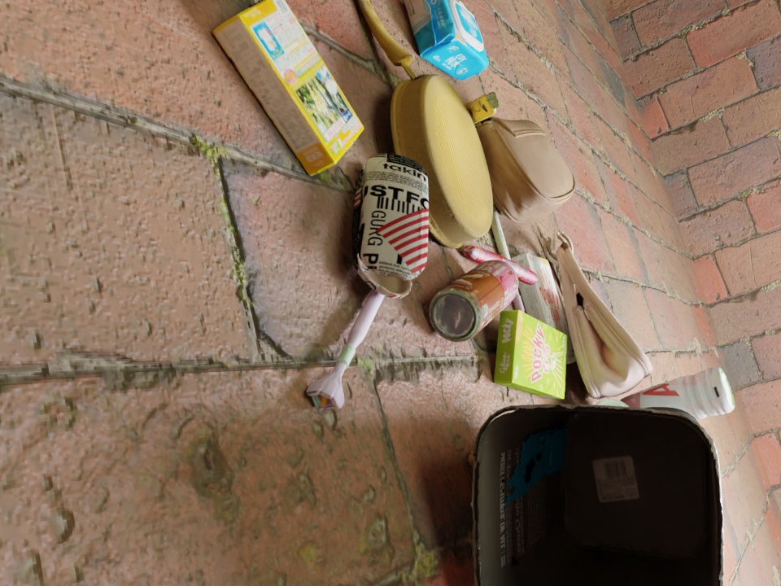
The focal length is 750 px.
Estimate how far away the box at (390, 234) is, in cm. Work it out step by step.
Endpoints: (393, 154), (393, 298)
Real span: about 13.4 cm
Span in pixels = 298 - 154 = 144 px
Distance from the camera = focal length * real span / span in pixels = 750 * 13.4 / 144 = 69.8 cm
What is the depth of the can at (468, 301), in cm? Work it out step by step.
Endpoints: (430, 323), (515, 264)
Real span: about 11.2 cm
Span in pixels = sqrt((515 - 430)^2 + (323 - 264)^2) = 103 px
Distance from the camera = focal length * real span / span in pixels = 750 * 11.2 / 103 = 81.6 cm
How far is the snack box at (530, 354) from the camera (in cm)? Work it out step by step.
Endpoints: (530, 315), (530, 394)
Real span: about 9.6 cm
Span in pixels = 394 - 315 = 79 px
Distance from the camera = focal length * real span / span in pixels = 750 * 9.6 / 79 = 91.1 cm
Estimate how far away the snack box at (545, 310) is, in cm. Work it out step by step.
Endpoints: (538, 256), (567, 363)
Real span: about 15.5 cm
Span in pixels = sqrt((567 - 538)^2 + (363 - 256)^2) = 111 px
Distance from the camera = focal length * real span / span in pixels = 750 * 15.5 / 111 = 104.7 cm
